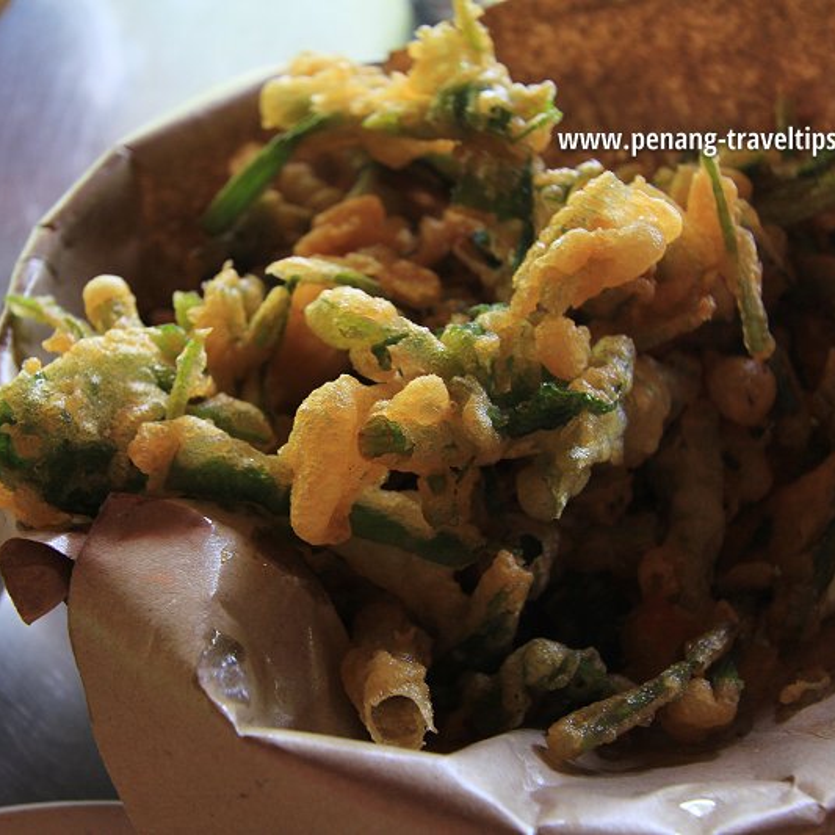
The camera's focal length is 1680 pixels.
Q: i need the depth for the fried battered vegetable seen at 636,701
No need to be exact. Answer in a sentence.
A: It's about 42cm away.
